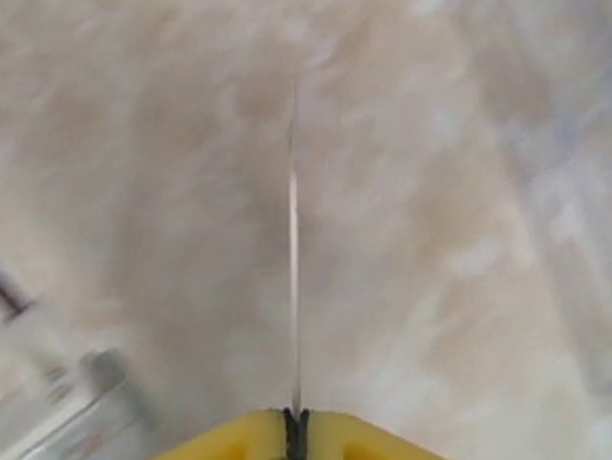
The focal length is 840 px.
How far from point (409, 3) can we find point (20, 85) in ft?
0.970

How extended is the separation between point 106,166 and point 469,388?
0.260 m

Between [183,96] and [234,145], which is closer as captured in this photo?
[234,145]

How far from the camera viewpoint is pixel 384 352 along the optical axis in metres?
0.361

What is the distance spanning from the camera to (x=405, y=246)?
14.64 inches

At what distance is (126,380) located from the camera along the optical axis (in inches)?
11.74

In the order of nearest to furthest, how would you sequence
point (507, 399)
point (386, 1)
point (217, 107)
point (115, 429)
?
point (115, 429) → point (507, 399) → point (386, 1) → point (217, 107)

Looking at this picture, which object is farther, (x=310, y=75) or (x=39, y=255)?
(x=39, y=255)

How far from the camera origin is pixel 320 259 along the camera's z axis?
0.393 m

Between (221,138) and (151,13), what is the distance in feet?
0.407

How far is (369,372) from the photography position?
362mm

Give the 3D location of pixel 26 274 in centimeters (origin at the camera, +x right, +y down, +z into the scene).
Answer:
(-16.6, 2.6, 49.6)

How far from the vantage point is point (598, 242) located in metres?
0.328

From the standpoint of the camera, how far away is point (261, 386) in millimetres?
387

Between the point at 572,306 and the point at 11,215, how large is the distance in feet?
1.153

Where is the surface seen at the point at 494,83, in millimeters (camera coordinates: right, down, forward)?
(86, -67, 375)

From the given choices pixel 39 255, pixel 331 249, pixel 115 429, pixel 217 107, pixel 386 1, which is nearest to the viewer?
pixel 115 429

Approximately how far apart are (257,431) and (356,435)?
1.0cm

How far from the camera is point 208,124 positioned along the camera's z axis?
1.514ft

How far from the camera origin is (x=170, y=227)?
44.9cm

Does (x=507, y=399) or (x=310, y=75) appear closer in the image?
(x=507, y=399)

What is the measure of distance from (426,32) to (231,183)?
0.415 ft

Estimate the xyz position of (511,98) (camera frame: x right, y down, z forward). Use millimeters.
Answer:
(91, -59, 368)
